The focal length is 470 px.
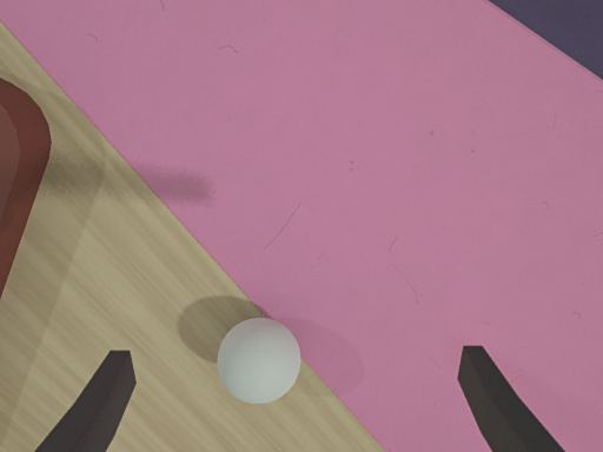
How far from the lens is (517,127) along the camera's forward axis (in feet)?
0.720

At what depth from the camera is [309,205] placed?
0.226 m

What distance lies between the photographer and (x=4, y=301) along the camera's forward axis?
233mm

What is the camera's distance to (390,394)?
0.850ft

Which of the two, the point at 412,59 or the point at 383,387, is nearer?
the point at 412,59

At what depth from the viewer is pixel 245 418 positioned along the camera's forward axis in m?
0.259

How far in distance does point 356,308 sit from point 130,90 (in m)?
0.151

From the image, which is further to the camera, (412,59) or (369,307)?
(369,307)

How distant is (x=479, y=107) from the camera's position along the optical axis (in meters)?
0.216

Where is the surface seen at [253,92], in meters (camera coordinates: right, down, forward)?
(-0.021, -0.060, 0.210)

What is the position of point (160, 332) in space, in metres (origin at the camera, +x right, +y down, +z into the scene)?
(-0.072, 0.055, 0.241)

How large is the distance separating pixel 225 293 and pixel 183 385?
0.193 feet

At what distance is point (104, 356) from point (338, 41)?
0.194 meters

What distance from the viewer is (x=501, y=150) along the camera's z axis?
22.2cm

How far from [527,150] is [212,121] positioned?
0.148 m

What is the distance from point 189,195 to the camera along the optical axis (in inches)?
8.76
